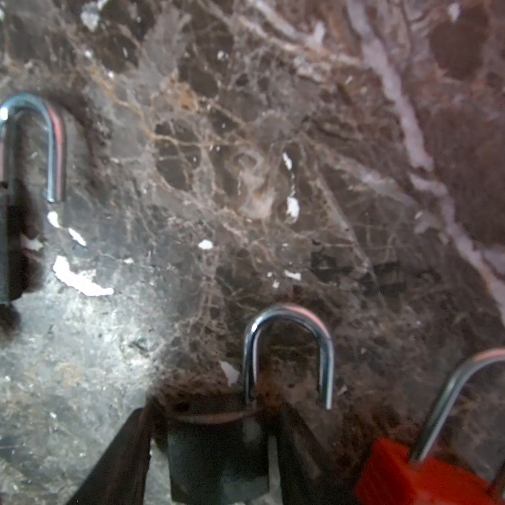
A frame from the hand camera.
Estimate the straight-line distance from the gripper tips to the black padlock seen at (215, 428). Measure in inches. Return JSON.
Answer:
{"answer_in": 0.4}
